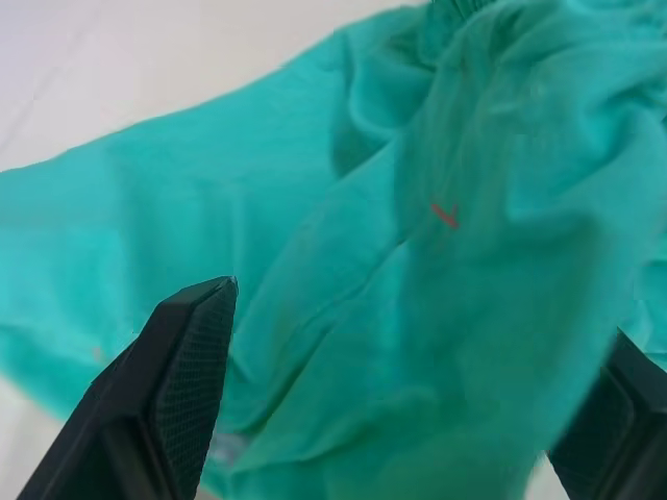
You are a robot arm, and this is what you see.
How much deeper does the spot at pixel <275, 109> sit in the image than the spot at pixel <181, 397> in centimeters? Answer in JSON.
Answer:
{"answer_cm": 13.0}
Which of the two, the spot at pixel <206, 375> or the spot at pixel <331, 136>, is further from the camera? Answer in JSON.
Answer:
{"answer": "spot at pixel <331, 136>"}
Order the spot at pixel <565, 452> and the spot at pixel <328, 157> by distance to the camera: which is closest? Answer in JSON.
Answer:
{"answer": "spot at pixel <565, 452>"}
